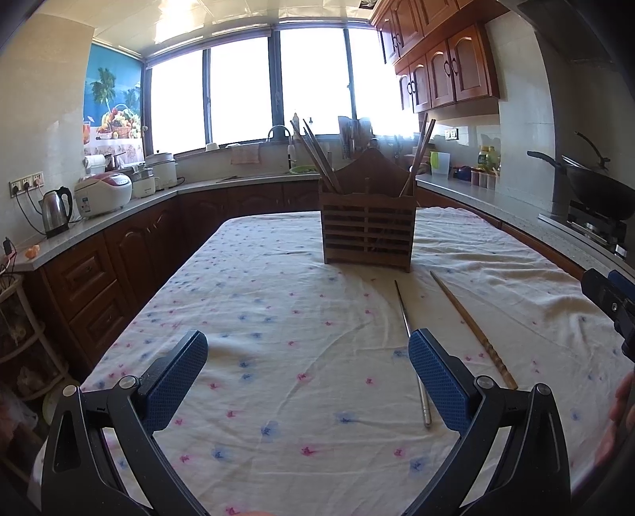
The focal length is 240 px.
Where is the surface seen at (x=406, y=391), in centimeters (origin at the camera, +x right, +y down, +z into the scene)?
(8.2, 10.7, 16.8)

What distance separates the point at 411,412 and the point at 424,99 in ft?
5.981

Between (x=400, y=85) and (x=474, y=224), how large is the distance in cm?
171.9

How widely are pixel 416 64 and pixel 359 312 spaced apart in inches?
73.89

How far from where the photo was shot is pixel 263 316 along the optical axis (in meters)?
0.277

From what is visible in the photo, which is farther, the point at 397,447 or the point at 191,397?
the point at 191,397

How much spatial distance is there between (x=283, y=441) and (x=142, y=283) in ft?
4.071

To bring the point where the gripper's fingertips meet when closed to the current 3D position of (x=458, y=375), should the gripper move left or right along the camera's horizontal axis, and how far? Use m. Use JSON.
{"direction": "right", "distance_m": 0.052}

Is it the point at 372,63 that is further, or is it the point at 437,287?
the point at 372,63

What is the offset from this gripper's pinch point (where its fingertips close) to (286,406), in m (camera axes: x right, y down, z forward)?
(-0.015, 0.079, 0.036)

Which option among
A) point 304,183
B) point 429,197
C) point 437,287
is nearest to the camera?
point 437,287

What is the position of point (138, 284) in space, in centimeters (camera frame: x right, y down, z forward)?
(-84.5, 12.3, 103.1)

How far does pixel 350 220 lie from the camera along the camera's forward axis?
36.2cm

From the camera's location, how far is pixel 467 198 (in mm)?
700

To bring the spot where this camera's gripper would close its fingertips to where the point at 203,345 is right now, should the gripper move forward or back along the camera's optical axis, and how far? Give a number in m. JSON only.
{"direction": "back", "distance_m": 0.033}

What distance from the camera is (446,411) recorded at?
6.2 centimetres

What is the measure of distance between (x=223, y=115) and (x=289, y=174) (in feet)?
3.421

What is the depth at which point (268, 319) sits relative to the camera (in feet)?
0.896

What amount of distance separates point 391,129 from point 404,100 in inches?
13.34

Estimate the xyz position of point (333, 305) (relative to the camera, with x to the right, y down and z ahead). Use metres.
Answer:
(0.033, 0.054, 0.292)

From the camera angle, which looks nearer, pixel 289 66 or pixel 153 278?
pixel 153 278

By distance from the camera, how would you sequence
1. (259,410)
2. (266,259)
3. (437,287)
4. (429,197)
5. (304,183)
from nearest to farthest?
(259,410) < (437,287) < (266,259) < (429,197) < (304,183)

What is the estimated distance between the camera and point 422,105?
1.330 m

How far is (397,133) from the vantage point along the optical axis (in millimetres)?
1814

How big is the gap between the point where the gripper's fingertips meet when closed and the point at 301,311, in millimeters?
155

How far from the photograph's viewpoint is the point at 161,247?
49.64 inches

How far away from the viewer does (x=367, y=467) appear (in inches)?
4.46
